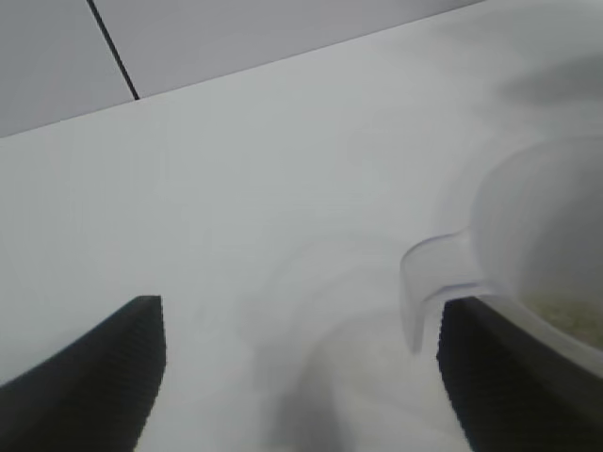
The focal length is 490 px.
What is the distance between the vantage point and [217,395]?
18.0 cm

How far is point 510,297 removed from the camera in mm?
192

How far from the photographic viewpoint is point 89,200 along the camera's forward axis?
280 millimetres

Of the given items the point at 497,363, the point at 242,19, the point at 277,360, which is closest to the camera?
the point at 497,363

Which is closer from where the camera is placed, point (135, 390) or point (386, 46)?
point (135, 390)

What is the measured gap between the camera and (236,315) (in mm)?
205

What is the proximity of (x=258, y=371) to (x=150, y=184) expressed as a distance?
5.64 inches

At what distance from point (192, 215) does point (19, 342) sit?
0.095m

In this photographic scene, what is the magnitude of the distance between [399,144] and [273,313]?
4.99 inches

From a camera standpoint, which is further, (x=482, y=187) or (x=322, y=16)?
(x=322, y=16)

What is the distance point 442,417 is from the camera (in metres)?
0.163

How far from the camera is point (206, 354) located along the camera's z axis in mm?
193

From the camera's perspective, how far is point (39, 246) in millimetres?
256

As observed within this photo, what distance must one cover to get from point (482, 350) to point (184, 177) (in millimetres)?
217

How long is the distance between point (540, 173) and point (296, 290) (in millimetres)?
133

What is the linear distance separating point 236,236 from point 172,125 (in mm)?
125

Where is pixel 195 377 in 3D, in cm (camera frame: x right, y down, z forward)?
(-4.3, 6.3, 18.7)

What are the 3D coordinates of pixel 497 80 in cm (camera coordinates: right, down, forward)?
(11.9, -8.4, 30.9)

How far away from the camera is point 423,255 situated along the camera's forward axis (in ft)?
0.702

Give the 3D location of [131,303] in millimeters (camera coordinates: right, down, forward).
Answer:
(-41, 21, 113)

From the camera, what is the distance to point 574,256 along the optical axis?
0.656ft

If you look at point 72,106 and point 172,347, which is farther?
point 72,106

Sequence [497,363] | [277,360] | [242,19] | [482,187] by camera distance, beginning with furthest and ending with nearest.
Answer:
[242,19] → [482,187] → [277,360] → [497,363]
